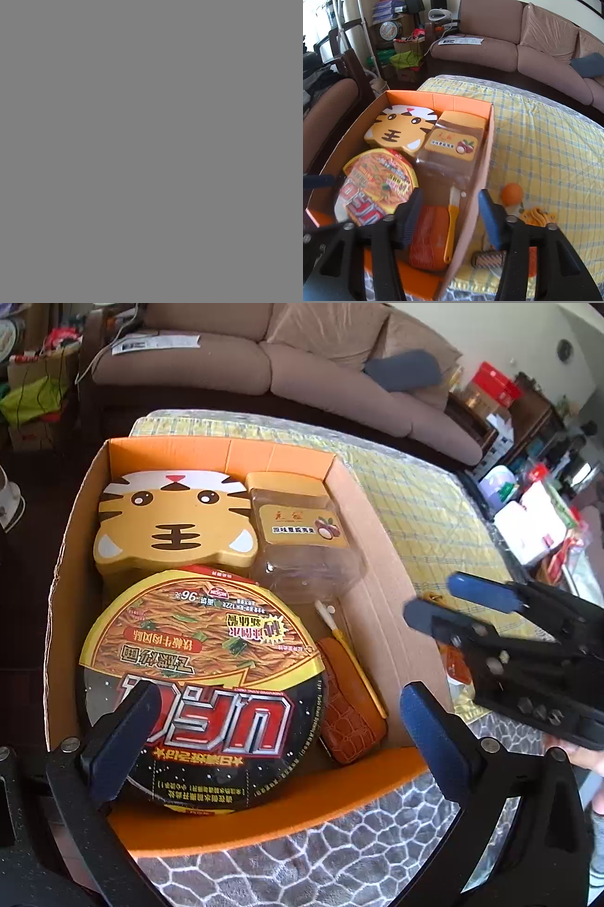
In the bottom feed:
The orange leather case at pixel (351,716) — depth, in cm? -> Approximately 21.7 centimeters.
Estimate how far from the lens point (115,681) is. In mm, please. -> It's 135 millimeters away.
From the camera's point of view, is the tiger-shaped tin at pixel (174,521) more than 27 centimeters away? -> No
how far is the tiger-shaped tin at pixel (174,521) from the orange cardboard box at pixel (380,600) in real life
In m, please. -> Approximately 0.183 meters.
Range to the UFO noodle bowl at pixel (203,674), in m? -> I'd say 0.162 meters.
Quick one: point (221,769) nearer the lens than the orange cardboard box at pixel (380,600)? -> Yes
